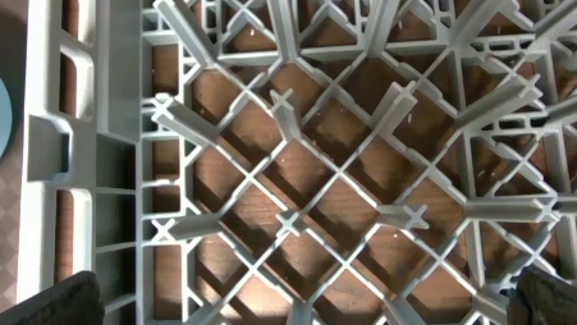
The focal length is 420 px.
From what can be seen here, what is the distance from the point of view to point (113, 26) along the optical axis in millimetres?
236

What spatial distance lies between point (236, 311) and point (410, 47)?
7.57 inches

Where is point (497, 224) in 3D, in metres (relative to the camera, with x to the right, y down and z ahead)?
(0.119, 0.035, 0.234)

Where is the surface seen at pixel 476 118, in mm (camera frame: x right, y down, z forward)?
(101, -24, 219)

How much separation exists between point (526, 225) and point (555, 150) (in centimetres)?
4.8

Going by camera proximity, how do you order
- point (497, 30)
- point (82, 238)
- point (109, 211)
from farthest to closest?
point (497, 30), point (109, 211), point (82, 238)

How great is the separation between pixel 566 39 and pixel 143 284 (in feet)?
0.96

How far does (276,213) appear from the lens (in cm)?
25.8

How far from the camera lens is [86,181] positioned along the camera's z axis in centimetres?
20.5

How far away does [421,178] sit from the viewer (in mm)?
240

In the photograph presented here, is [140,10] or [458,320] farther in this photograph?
[140,10]

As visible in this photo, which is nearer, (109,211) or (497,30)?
(109,211)

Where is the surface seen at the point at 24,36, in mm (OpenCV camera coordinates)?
(-183, -88, 290)

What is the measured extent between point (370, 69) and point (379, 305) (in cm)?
14.4

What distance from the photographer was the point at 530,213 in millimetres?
184

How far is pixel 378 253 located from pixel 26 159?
187 mm

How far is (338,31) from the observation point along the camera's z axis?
0.860 ft

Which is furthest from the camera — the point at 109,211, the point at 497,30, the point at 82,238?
the point at 497,30

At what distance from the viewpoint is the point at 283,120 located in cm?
19.4

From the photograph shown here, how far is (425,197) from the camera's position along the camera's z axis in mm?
248

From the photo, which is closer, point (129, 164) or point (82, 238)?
point (82, 238)

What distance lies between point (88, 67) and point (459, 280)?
0.763 feet

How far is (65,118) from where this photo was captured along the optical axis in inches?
7.49
